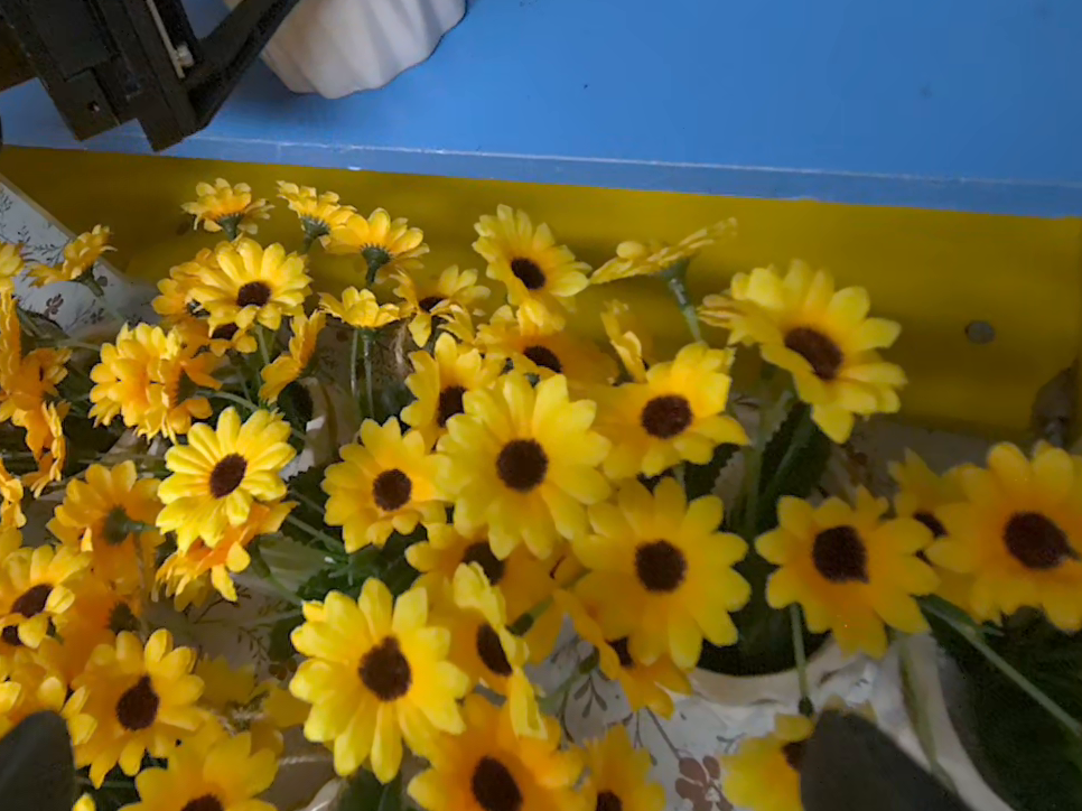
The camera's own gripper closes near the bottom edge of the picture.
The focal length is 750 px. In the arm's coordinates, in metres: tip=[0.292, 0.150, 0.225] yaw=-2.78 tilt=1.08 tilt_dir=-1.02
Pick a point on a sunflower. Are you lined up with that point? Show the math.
Sunflower: at (1038, 540)
Where the gripper would land if lowered straight down: (580, 801)
Offset right in the picture ≈ 0.100 m
Offset up in the picture ≈ 0.043 m
Picture right, in the arm's axes = (cos(yaw), sin(yaw)) = (cos(-2.78), sin(-2.78)) = (-0.935, -0.354)
Picture up, in the arm's axes = (-sin(yaw), cos(yaw)) = (0.354, -0.935)
Move = offset right × picture right + offset up × picture up = 0.100 × (-0.935, -0.354) + 0.043 × (0.354, -0.935) = (-0.078, -0.076) m
Goal = tip + move = (0.292, 0.150) + (-0.078, -0.076) = (0.214, 0.074) m
Distance to move = √((-0.078)² + (-0.076)²) = 0.109 m
Lined up (within 0.02 m)? 0.109 ≥ 0.02, so no
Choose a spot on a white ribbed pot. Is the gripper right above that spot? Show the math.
White ribbed pot: at (382, 8)
Where the gripper would land if lowered straight down: (580, 801)
Offset right in the picture ≈ -0.042 m
Offset up in the picture ≈ 0.217 m
Picture right, in the arm's axes = (cos(yaw), sin(yaw)) = (cos(-2.78), sin(-2.78)) = (-0.935, -0.354)
Picture up, in the arm's axes = (-sin(yaw), cos(yaw)) = (0.354, -0.935)
Move = offset right × picture right + offset up × picture up = -0.042 × (-0.935, -0.354) + 0.217 × (0.354, -0.935) = (0.116, -0.188) m
Goal = tip + move = (0.292, 0.150) + (0.116, -0.188) = (0.408, -0.038) m
Distance to move = √(0.116² + (-0.188)²) = 0.221 m
Lined up (within 0.02 m)? 0.221 ≥ 0.02, so no
